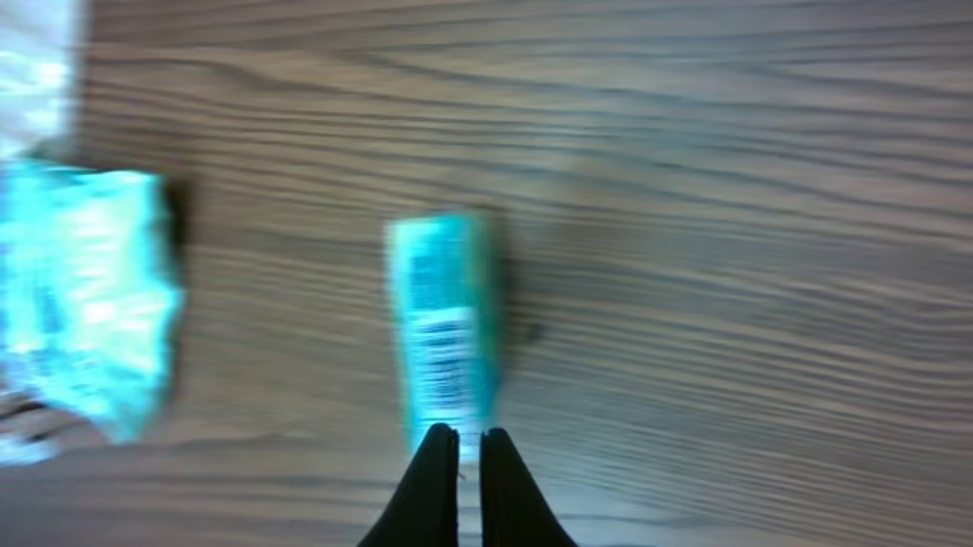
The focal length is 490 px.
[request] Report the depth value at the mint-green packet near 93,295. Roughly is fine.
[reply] 198 millimeters
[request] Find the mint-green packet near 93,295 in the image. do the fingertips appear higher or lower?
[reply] Lower
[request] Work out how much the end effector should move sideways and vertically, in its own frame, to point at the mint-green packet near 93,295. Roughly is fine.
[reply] Left by 159 millimeters, down by 20 millimeters
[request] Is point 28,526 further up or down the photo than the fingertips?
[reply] Down
